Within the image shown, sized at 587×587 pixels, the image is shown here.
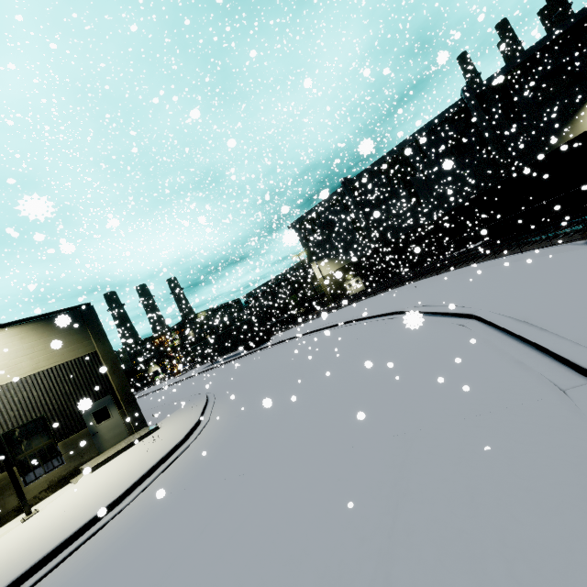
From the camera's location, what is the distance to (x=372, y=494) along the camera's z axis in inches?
171

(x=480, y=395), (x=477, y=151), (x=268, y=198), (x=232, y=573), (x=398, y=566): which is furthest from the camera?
(x=477, y=151)

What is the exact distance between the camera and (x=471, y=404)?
532cm

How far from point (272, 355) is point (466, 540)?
70.7 ft

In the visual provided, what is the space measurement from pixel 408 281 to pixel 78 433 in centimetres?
2703

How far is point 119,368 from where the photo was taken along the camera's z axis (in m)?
16.5

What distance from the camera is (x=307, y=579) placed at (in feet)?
11.5

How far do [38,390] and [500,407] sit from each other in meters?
18.3

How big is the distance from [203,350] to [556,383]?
1663 inches

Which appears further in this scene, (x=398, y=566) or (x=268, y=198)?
(x=268, y=198)

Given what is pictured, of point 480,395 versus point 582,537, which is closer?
point 582,537

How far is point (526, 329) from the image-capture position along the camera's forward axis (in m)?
6.50

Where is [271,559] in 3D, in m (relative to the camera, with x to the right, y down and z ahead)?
(-0.31, 3.68, 4.07)

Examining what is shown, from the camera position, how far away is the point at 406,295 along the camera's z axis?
19703 mm

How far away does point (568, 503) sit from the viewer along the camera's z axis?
2990 mm

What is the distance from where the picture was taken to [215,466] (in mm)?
8023

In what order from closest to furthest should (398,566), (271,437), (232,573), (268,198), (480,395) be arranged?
1. (398,566)
2. (232,573)
3. (480,395)
4. (271,437)
5. (268,198)

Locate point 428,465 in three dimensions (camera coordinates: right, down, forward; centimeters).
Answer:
(202, 256, 438)

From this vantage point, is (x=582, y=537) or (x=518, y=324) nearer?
(x=582, y=537)

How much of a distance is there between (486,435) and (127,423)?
1735cm

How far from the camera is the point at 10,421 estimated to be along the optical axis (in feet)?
42.6

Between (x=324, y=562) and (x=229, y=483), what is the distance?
12.2 ft

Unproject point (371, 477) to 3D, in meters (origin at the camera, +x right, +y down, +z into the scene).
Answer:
(1.26, 2.94, 4.70)
